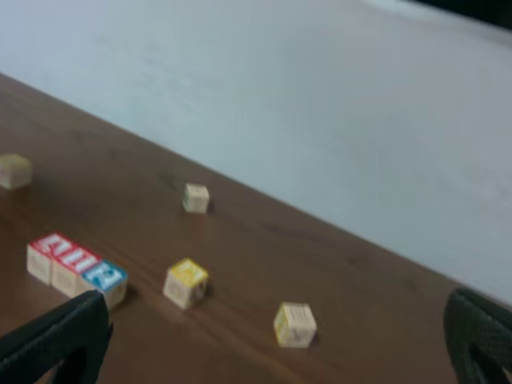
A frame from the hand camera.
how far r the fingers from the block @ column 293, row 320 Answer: 261 millimeters
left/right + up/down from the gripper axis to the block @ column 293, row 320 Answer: 21 millimeters right and 185 millimeters down
